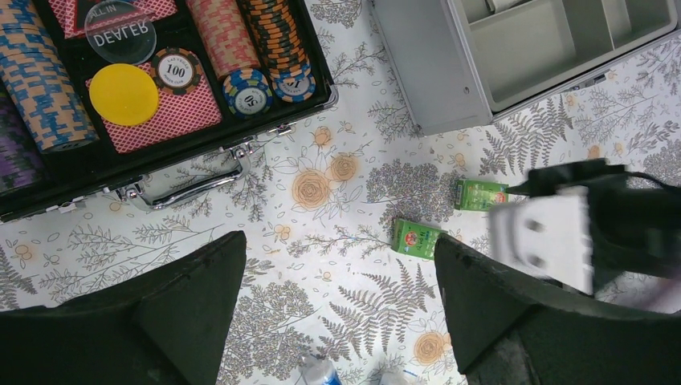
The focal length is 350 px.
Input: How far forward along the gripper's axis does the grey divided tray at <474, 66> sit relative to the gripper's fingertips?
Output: Approximately 16.6 cm
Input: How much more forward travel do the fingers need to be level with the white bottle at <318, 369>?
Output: Approximately 0.8 cm
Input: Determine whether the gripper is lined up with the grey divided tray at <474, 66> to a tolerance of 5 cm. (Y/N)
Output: N
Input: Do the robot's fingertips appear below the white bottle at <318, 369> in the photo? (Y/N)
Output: N
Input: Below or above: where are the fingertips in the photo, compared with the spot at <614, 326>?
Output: Above
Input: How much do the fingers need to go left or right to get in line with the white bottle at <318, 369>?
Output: Left 2.2 cm
